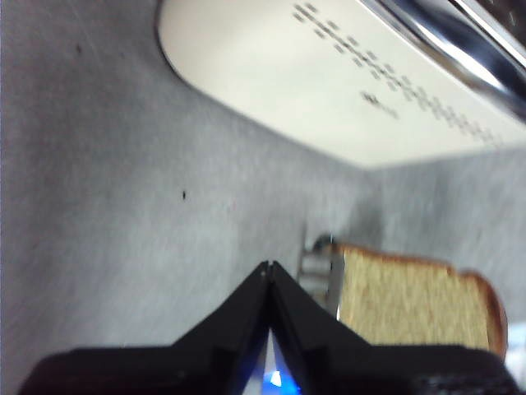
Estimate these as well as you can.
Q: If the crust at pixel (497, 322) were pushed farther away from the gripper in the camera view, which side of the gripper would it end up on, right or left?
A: right
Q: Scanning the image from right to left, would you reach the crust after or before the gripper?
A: before
